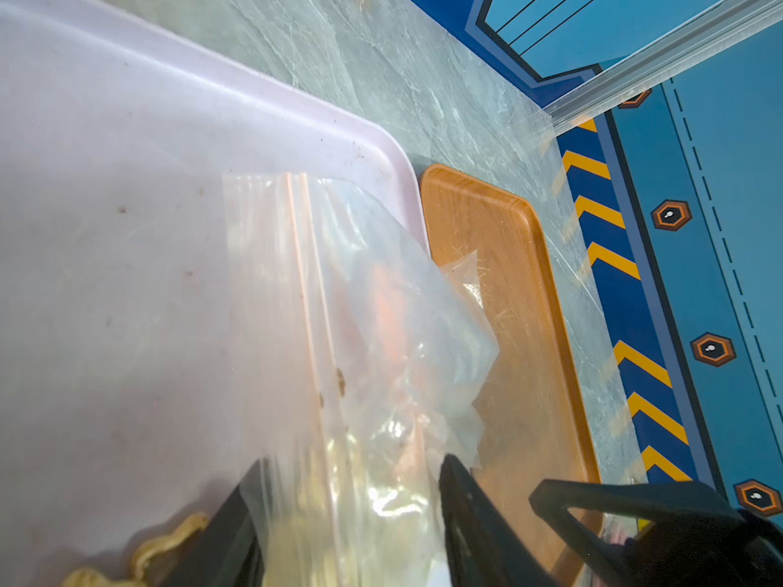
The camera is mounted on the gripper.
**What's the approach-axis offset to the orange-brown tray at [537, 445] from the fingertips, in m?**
0.131 meters

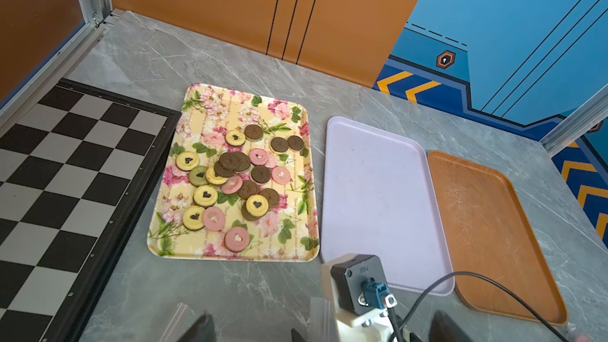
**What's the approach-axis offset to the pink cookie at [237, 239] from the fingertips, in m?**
0.232 meters

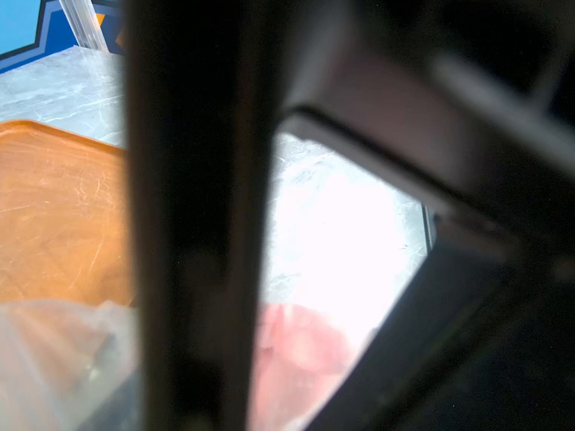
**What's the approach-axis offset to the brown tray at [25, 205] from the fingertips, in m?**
0.166 meters

